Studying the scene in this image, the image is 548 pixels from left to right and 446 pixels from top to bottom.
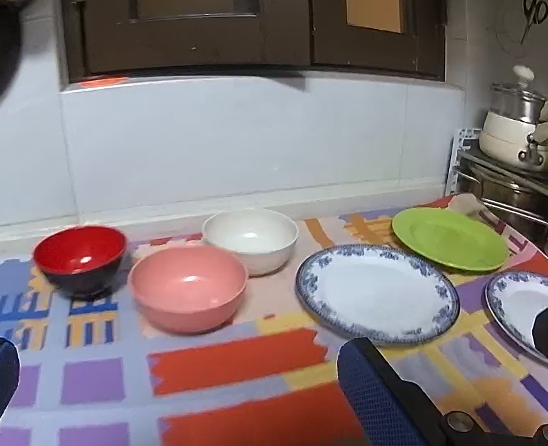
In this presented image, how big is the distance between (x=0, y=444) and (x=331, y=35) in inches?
27.93

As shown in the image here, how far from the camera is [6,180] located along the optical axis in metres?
0.432

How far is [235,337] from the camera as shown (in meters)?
0.382

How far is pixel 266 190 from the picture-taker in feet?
1.977

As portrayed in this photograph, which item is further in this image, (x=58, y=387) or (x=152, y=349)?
(x=152, y=349)

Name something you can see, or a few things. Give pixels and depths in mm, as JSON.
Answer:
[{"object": "green plate", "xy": [449, 238], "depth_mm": 613}, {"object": "blue-rimmed plate", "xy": [376, 301], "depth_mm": 450}, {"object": "pink bowl", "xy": [188, 296], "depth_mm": 420}, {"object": "red bowl", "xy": [82, 257], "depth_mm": 445}, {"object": "white bowl", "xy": [251, 238], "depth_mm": 543}]

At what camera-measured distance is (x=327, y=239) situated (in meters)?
0.587

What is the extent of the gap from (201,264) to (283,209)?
20.8 centimetres

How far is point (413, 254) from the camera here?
0.563 m

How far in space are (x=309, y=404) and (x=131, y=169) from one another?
37.8 centimetres

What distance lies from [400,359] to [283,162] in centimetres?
34.4

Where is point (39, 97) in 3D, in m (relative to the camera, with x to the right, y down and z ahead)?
(-0.292, -0.167, 0.412)

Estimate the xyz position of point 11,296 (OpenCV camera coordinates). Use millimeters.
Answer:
(-324, 94, 396)

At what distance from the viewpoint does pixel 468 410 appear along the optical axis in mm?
298

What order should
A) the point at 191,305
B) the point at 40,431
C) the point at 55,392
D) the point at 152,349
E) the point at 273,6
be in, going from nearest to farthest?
the point at 40,431
the point at 55,392
the point at 152,349
the point at 191,305
the point at 273,6

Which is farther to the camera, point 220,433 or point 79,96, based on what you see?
point 79,96

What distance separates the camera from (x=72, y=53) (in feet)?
1.500

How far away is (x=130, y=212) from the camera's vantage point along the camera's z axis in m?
0.527
